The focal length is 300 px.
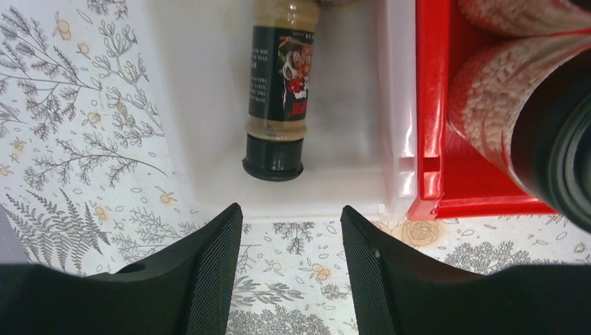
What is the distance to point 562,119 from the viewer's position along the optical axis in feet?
0.286

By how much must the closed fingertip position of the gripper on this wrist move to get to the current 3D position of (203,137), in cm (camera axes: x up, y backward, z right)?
(3.6, -1.2, -4.8)

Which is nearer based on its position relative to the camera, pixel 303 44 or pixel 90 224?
pixel 303 44

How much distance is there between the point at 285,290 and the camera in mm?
278

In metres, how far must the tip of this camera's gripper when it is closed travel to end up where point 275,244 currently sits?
0.122

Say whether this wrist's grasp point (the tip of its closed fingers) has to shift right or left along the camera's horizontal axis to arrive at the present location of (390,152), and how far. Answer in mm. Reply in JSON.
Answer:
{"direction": "right", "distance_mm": 46}

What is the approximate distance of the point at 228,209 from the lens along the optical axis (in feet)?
0.440

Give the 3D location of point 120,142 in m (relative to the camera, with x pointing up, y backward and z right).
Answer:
(0.024, -0.254, -0.150)

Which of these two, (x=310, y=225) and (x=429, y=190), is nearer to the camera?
(x=429, y=190)

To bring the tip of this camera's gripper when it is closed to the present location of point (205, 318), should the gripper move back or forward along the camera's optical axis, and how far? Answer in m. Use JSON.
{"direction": "back", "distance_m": 0.061}

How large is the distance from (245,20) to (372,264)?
0.174 m

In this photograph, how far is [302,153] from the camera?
0.221 meters

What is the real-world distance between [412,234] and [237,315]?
0.194 m

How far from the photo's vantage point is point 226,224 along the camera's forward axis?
0.114 metres

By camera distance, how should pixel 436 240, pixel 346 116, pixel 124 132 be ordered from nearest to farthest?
pixel 346 116, pixel 436 240, pixel 124 132

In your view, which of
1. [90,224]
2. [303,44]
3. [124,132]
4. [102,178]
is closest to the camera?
[303,44]

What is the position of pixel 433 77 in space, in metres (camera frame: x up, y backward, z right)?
(0.036, -0.116, 0.054)

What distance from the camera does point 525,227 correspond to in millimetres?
211

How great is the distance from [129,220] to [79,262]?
0.330ft

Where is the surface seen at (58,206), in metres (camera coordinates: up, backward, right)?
(-0.036, -0.297, -0.239)

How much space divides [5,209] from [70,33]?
0.219 metres

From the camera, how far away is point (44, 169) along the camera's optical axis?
28.3cm

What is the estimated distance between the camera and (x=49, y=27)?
0.228m

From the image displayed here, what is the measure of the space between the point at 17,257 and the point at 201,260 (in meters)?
0.401

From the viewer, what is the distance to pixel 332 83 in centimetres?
20.0

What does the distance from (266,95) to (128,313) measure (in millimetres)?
138

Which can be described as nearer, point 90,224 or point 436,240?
point 436,240
